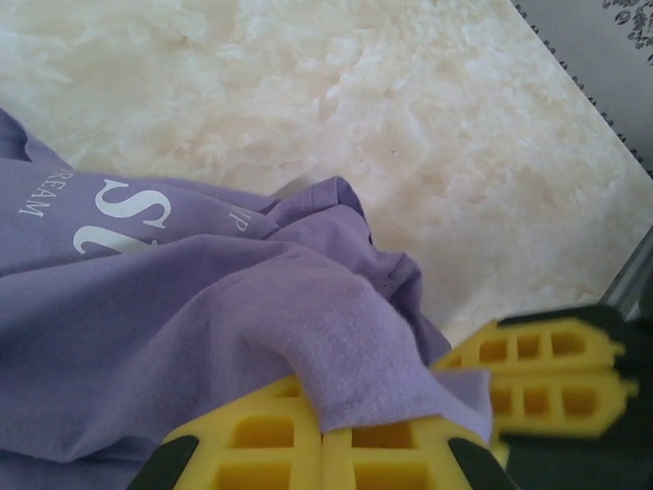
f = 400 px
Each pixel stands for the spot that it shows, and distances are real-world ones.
Say how far point (579, 356) is from point (216, 41).

about 29.9 cm

How far apart are point (324, 68) and point (520, 300) in real space, point to point?

about 24.4 cm

what depth is point (520, 300) at

about 32.0 cm

Can you tell how far point (324, 150) is from the camera?

about 29.9 cm

Let me check the distance from point (359, 81) to point (93, 54).

about 19.6 cm

I'd like the distance from the camera to point (216, 41).

about 29.6 cm

Can you tell how far point (324, 68) is from the camera?

about 32.4 cm

